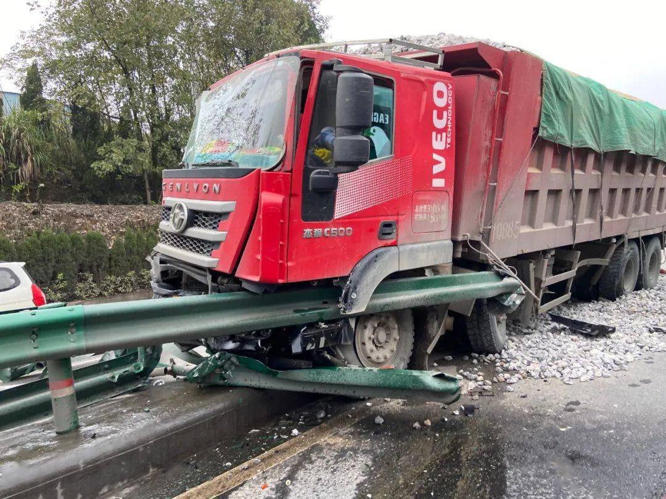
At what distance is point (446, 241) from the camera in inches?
168

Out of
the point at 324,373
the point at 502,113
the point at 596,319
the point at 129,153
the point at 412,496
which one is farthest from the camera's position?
the point at 129,153

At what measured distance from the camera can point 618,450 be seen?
3.51 metres

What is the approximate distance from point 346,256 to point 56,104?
11338 millimetres

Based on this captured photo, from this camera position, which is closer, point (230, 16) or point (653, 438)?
point (653, 438)

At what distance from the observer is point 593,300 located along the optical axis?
319 inches

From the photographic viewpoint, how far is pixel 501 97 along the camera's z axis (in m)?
4.36

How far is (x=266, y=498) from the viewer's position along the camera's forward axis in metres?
2.92

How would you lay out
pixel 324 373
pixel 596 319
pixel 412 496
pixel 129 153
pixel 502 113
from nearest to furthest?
pixel 412 496
pixel 324 373
pixel 502 113
pixel 596 319
pixel 129 153

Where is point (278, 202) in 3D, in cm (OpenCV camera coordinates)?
(-35, -30, 306)

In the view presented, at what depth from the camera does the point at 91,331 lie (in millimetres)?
2826

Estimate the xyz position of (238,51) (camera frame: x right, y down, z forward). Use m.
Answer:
(-2.50, -5.26, 12.62)

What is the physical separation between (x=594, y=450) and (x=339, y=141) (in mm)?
2915

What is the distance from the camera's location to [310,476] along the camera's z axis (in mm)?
3141

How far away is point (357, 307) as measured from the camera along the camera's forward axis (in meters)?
3.44

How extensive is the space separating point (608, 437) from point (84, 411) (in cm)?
398

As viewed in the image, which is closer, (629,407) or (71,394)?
(71,394)

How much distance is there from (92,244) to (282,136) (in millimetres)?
7382

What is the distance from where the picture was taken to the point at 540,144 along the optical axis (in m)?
5.07

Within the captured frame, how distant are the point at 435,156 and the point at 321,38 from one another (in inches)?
545

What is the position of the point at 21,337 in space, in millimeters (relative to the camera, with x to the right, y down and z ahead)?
(-1697, 482, 2586)

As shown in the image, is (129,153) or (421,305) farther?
(129,153)

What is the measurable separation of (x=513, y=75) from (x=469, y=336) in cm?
275
